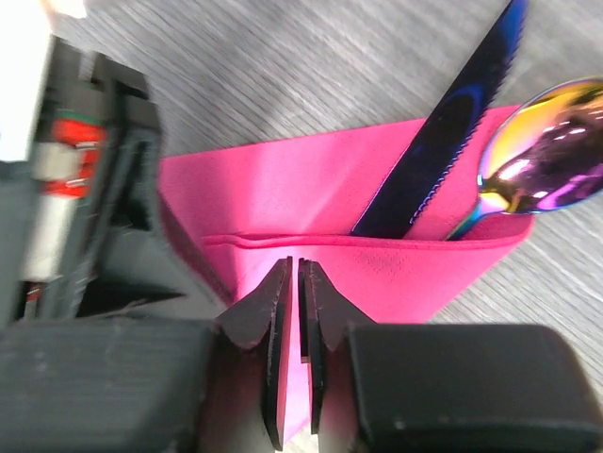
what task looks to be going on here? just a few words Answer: handling cutlery in a pink pouch
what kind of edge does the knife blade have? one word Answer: serrated
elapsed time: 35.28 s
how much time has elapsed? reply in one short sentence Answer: 35.28 seconds have elapsed.
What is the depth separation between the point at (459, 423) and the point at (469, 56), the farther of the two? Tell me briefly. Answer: Around 4.1 inches deeper.
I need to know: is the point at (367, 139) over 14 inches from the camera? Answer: no
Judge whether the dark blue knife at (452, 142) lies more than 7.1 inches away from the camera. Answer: no
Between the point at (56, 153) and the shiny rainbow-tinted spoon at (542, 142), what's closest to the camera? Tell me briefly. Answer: Closer: the point at (56, 153)
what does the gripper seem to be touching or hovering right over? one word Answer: pouch
